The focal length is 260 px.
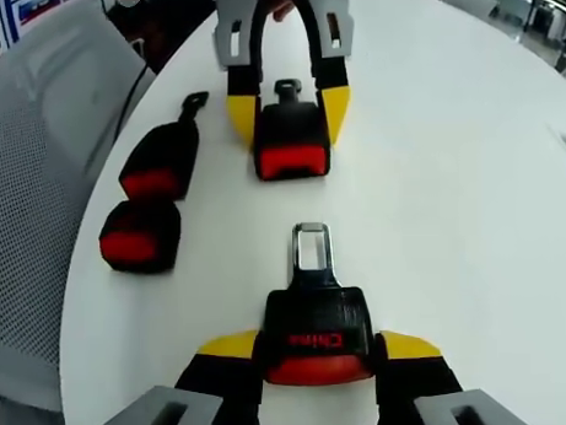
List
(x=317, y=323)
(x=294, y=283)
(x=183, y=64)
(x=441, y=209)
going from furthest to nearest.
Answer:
(x=183, y=64) → (x=441, y=209) → (x=294, y=283) → (x=317, y=323)

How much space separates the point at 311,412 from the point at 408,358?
67mm

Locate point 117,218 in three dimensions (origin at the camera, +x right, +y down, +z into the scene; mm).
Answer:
(-110, 4, 148)

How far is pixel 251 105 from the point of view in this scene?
0.18 metres

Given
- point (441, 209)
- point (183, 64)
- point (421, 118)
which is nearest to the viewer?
point (441, 209)

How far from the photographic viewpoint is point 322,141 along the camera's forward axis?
17.1 centimetres

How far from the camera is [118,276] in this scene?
0.16m

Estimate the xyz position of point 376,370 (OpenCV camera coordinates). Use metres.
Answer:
(0.037, 0.065, 0.088)

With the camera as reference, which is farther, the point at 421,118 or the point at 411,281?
the point at 421,118

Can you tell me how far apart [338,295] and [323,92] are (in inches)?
5.58

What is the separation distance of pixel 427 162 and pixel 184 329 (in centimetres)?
22.1

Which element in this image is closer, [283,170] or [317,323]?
[317,323]

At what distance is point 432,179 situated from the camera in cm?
18.4

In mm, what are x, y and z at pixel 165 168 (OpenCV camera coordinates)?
(-82, -29, 166)

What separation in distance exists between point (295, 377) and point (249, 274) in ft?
0.23

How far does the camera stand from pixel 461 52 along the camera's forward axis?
1.195 feet

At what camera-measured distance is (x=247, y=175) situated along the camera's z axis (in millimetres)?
199

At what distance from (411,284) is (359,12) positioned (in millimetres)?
666

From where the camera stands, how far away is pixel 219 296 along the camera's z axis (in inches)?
5.81

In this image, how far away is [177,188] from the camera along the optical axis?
17.5cm

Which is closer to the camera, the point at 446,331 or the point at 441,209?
the point at 446,331

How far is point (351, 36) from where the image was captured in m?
0.16

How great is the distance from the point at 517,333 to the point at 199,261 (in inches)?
8.77
